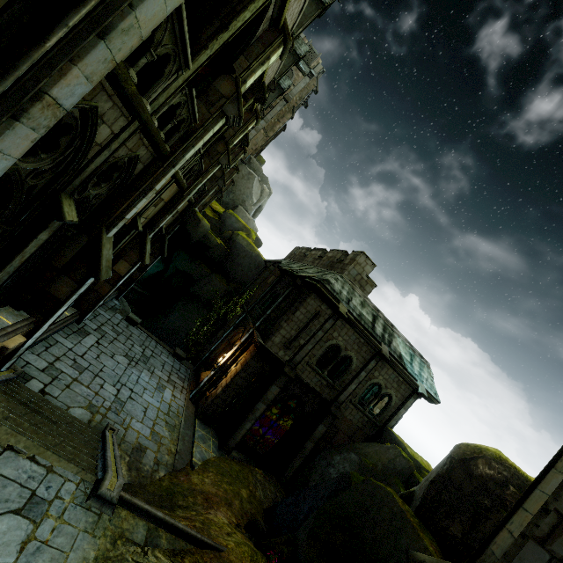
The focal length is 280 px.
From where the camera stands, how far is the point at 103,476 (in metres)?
6.42

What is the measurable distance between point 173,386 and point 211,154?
13.1m

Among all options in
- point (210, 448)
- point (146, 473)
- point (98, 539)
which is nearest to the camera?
point (98, 539)

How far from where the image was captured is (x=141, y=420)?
1214cm

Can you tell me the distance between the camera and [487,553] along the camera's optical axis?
3.14m

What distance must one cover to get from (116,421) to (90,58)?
12.0 metres

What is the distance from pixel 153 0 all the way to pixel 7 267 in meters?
5.68

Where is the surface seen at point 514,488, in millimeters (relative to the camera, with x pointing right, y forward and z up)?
(6813, 8242, -6066)

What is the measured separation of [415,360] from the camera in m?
18.4

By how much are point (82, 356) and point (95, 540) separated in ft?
29.8

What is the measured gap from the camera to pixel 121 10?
3.19 meters

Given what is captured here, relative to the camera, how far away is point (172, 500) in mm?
9516

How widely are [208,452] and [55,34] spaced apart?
14.9 meters

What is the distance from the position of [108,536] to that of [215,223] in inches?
987

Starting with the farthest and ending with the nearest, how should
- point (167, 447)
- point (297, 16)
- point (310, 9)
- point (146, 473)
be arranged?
1. point (310, 9)
2. point (297, 16)
3. point (167, 447)
4. point (146, 473)

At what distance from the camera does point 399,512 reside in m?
8.40

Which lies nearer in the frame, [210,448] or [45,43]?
[45,43]

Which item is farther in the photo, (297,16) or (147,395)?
(297,16)

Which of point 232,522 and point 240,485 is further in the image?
point 240,485

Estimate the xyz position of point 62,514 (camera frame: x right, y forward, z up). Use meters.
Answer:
(-4.14, 5.33, -4.40)

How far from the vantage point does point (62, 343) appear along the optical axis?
12266 millimetres

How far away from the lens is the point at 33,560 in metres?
4.52

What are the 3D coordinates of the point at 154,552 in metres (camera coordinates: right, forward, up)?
(-2.68, 5.95, -5.73)
